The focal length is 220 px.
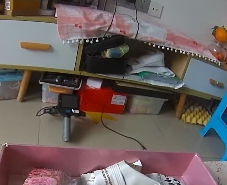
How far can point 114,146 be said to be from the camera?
863 mm

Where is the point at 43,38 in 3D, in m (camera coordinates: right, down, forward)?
(-0.276, -0.230, 0.844)

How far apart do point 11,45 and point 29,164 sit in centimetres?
73.7

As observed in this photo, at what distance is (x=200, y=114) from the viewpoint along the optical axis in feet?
4.374

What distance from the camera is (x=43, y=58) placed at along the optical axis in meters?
0.881

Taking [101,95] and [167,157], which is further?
[101,95]

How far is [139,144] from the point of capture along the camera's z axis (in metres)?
0.923

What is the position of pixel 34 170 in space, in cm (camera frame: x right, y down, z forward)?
(-8.1, 8.0, 20.2)

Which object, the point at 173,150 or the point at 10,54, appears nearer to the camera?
the point at 10,54

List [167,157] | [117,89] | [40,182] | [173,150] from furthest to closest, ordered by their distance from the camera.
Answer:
[117,89] > [173,150] > [167,157] > [40,182]

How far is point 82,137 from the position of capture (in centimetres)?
85.6

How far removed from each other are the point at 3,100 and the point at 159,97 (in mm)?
793

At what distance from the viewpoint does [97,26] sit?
887 mm

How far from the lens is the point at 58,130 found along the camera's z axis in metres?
0.850

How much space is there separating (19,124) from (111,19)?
1.979ft

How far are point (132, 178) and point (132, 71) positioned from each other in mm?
856

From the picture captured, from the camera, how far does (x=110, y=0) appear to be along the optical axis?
110.0 cm

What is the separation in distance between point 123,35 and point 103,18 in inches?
4.39

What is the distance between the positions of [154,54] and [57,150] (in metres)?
0.940

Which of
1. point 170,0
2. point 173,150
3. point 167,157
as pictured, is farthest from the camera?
point 170,0

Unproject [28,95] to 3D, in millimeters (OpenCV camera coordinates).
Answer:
(-419, 6, 1018)

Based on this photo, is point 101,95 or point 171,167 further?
point 101,95

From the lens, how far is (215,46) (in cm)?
128.7
